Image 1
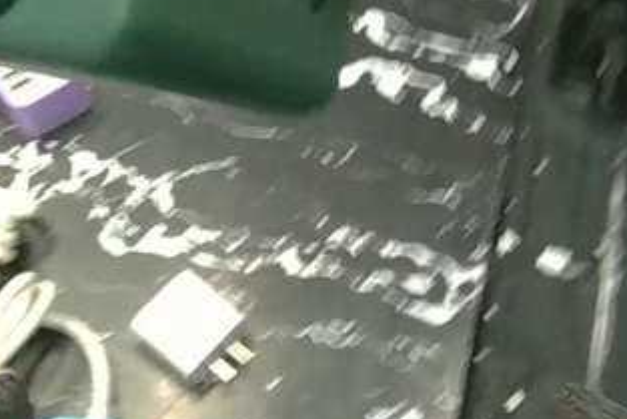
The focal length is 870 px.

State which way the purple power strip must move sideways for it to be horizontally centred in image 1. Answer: right
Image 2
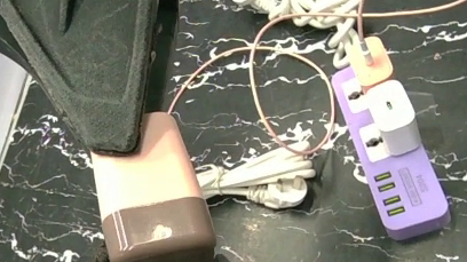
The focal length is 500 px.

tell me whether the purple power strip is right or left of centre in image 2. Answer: right
